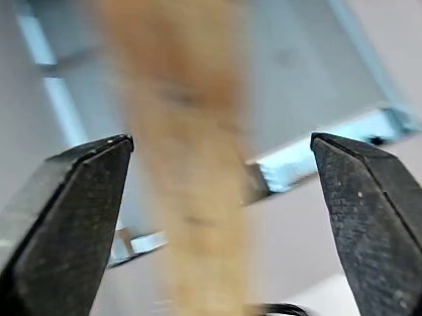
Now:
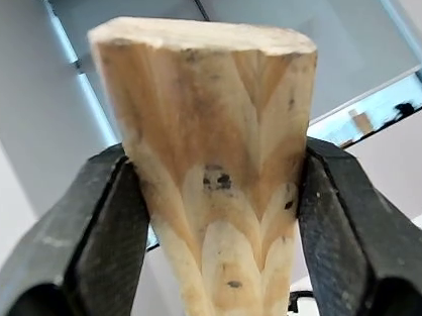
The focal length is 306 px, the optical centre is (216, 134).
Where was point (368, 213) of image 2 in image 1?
on the gripper
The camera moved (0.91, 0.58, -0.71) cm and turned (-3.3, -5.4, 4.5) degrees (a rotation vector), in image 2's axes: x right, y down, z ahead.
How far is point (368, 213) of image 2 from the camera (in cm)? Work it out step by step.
Same point in image 1: it moves with the camera, so can't triangulate
Depth: about 5.9 cm
